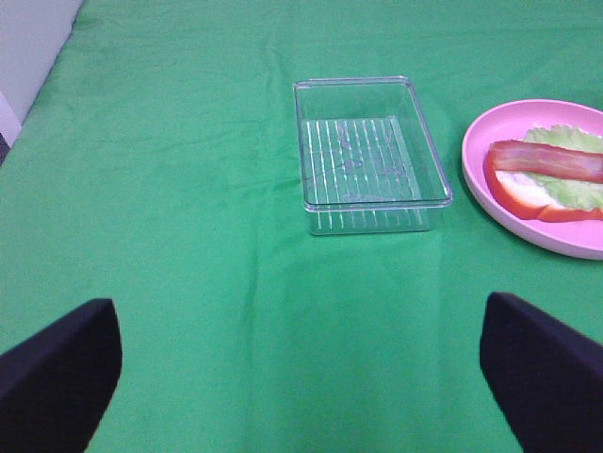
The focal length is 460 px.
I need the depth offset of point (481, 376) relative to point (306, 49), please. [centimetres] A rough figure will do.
Depth difference is -30 centimetres.
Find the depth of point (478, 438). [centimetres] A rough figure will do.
The depth is 33 centimetres.
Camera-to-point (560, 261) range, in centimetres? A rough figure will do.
Point (560, 261) sits about 43 centimetres away.
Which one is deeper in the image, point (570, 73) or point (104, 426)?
The farther one is point (570, 73).
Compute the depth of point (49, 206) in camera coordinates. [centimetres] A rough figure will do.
Approximately 46 centimetres.
